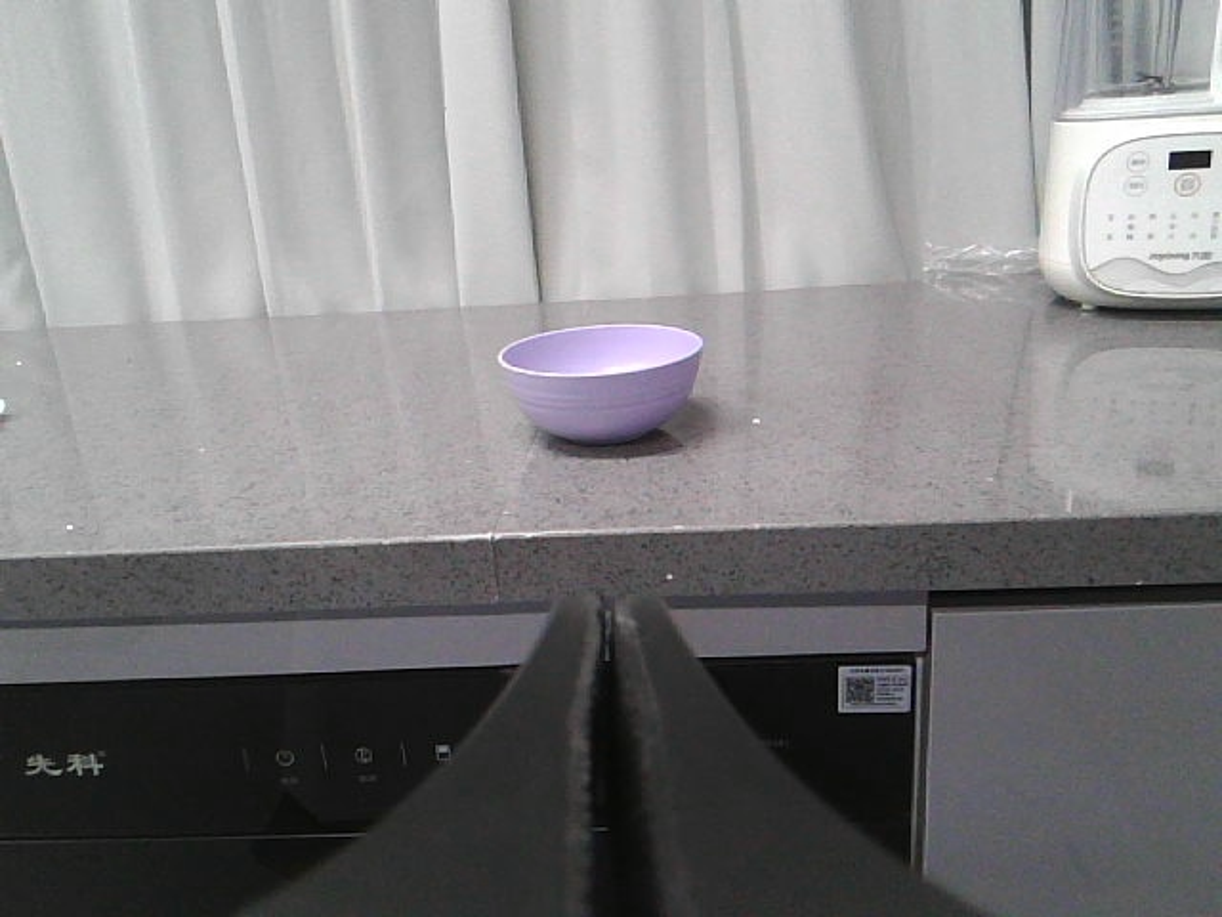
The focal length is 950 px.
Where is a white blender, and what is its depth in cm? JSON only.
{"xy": [1131, 220], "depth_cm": 78.0}
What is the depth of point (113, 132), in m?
1.086
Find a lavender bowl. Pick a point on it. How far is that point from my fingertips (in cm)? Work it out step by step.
Where the fingertips would meet: at (607, 666), depth ~ 12.0 cm
Lavender bowl: at (596, 383), depth ~ 55.0 cm
Ahead = object depth - fingertip depth = 55.0 - 12.0 = 43.0 cm
Right of the fingertips ~ -0.6 cm
Down from the fingertips ~ -5.7 cm
Straight-line distance = sqrt(ahead**2 + right**2 + down**2) = sqrt(43.0**2 + (-0.6)**2 + (-5.7)**2) = 43.4 cm
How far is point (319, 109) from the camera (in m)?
1.056
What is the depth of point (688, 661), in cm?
9.8
